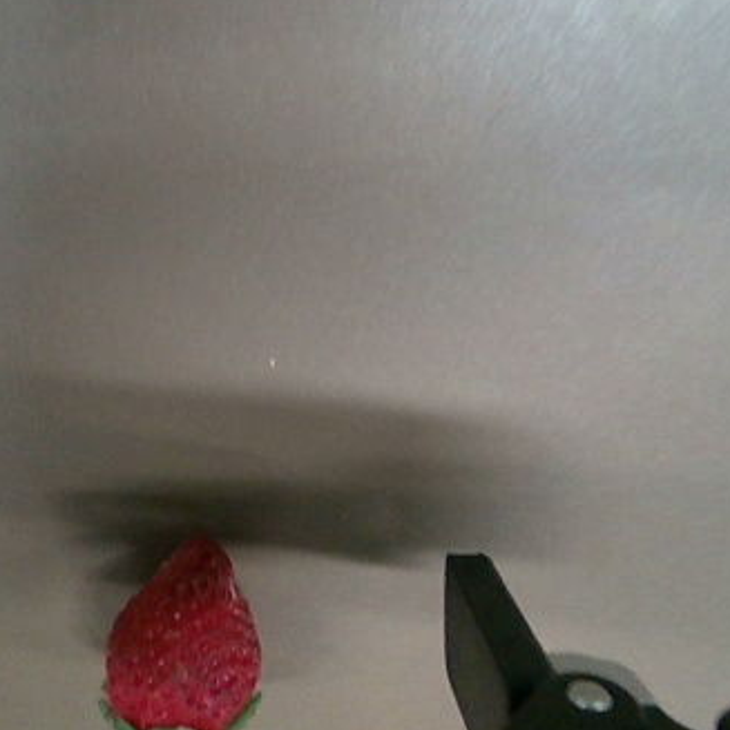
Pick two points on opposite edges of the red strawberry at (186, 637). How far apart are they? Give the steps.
Real size ≈ 2.8 cm
Edge pixels: (110, 637), (257, 637)
Size in the image = 257 - 110 = 147 px
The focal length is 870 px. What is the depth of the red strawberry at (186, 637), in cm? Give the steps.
Depth = focal length · real size / size in the image = 870 · 2.8 / 147 = 16.6 cm
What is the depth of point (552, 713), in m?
0.101
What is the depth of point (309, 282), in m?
0.154
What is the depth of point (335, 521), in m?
0.170
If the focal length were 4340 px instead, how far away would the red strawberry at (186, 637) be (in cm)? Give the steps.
Depth = focal length · real size / size in the image = 4340 · 2.8 / 147 = 82.7 cm
